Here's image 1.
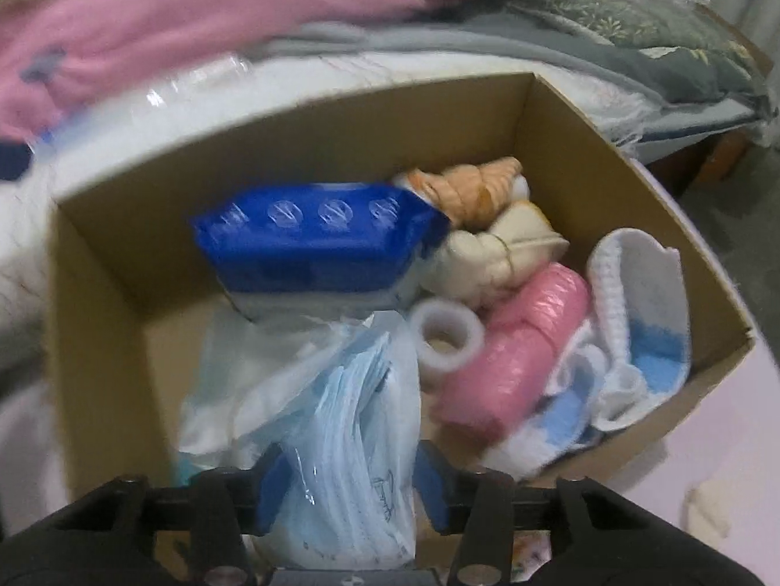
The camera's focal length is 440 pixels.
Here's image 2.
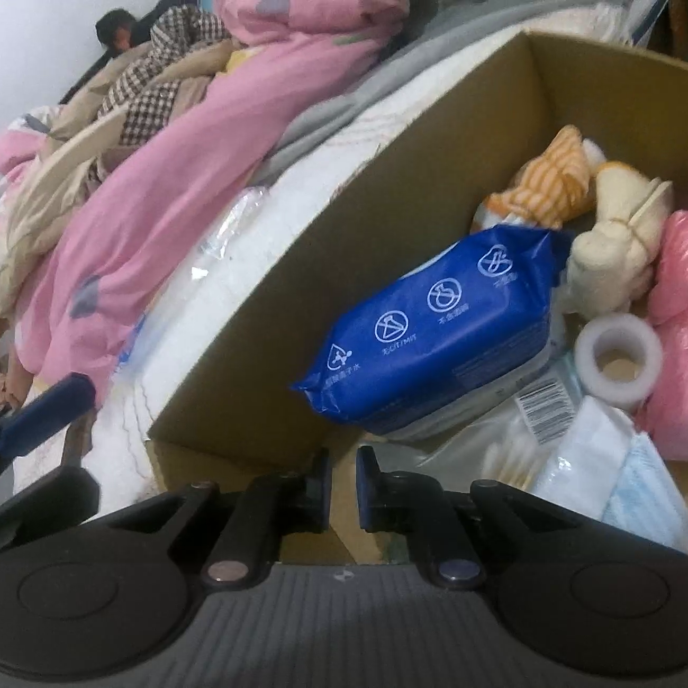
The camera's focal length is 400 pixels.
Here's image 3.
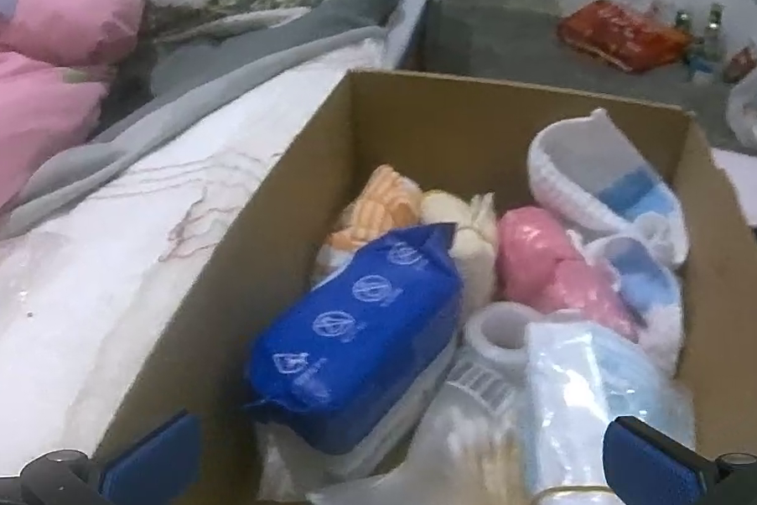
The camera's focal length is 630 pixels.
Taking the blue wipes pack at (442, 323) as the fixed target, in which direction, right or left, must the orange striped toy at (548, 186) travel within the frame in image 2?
left
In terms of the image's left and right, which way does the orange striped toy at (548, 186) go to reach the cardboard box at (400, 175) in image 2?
left
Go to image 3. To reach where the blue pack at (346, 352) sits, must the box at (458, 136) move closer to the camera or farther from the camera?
closer
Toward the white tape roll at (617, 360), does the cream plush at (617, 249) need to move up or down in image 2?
down
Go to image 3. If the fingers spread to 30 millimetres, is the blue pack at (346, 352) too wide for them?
yes
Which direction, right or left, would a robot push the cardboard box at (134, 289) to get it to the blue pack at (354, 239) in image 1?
right
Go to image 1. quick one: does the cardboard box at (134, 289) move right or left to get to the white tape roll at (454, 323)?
right
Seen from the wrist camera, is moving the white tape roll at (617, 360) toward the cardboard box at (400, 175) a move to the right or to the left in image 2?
left
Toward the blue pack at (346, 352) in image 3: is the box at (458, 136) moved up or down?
down
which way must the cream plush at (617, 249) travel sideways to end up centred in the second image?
left
